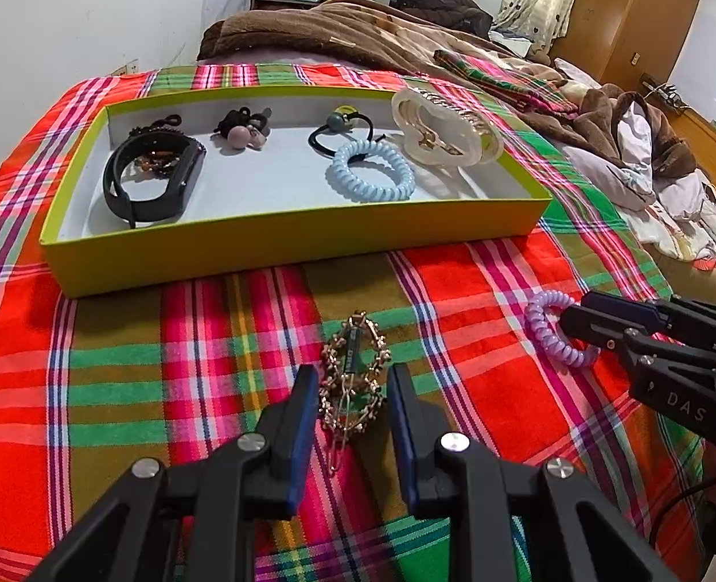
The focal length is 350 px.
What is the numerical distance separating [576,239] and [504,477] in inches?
9.53

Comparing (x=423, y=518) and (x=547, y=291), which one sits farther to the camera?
(x=547, y=291)

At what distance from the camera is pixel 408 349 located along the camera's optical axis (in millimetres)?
147

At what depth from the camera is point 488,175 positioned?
0.244m

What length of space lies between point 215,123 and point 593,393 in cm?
29.6

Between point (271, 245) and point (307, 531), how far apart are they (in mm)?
110

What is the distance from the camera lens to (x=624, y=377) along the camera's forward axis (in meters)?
0.162

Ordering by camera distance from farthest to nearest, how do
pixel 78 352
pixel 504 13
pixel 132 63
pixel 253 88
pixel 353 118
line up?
pixel 504 13, pixel 132 63, pixel 353 118, pixel 253 88, pixel 78 352

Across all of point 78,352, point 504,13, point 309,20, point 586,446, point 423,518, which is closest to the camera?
point 423,518

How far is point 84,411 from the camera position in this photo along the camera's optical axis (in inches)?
3.75

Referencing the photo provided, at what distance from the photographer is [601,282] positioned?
21.7cm

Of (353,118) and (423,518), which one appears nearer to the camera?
(423,518)

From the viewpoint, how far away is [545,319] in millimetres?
171

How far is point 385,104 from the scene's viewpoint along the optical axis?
262 millimetres

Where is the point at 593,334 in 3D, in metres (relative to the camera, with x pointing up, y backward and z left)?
(-0.023, -0.153, -0.123)

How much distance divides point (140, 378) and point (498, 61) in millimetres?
1763

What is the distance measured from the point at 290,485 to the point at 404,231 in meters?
0.128

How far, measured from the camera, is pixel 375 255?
17.4 cm

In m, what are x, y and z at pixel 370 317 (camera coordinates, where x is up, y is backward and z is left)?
(-0.012, -0.152, -0.005)

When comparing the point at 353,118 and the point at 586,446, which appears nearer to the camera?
the point at 586,446

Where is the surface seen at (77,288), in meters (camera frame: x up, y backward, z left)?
(0.000, -0.115, 0.119)

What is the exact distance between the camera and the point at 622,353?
0.424ft

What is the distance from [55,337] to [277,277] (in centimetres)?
10.6
